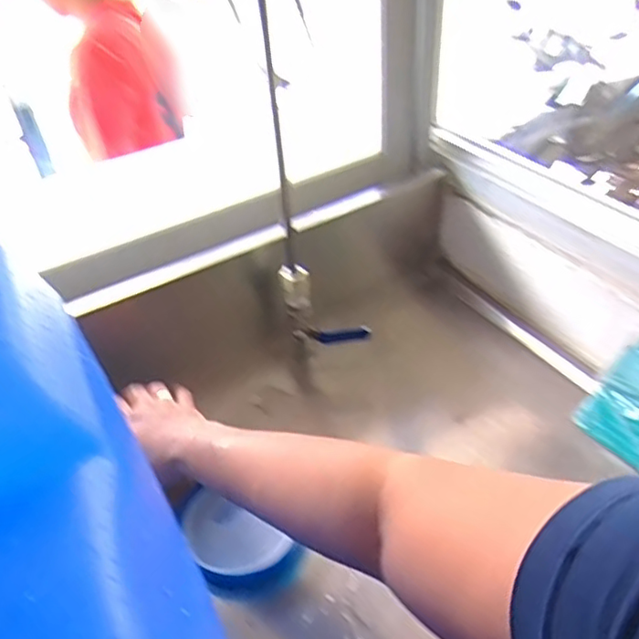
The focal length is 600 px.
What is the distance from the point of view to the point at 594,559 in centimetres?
22.1

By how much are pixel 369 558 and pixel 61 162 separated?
7.021 feet

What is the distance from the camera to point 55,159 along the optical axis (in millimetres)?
2147

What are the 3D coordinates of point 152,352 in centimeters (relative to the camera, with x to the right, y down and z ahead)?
(-24.8, 5.0, 89.8)

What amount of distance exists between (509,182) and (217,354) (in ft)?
1.53

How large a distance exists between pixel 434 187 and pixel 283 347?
297 millimetres

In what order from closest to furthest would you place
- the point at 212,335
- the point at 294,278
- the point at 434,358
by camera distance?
1. the point at 294,278
2. the point at 434,358
3. the point at 212,335

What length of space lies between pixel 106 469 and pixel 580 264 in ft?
1.94

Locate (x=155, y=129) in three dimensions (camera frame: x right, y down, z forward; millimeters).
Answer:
(-343, -398, 1257)

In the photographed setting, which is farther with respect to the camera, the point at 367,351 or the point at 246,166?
the point at 246,166

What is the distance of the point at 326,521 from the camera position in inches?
15.54

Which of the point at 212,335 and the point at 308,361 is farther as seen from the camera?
the point at 212,335

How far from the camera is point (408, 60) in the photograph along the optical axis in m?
0.74

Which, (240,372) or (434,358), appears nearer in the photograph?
(434,358)

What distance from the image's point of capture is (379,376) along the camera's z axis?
76.3 cm

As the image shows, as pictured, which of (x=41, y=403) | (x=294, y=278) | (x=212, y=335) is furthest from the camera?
(x=212, y=335)

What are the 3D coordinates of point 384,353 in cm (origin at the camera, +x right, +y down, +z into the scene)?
(8.6, 4.5, 79.3)

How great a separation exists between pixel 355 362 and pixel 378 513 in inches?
16.81

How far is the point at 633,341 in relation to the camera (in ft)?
2.06

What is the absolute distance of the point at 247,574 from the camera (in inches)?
21.08

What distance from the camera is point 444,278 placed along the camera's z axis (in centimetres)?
87.6

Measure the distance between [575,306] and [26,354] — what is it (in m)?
0.62

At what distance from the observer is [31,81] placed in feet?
6.50
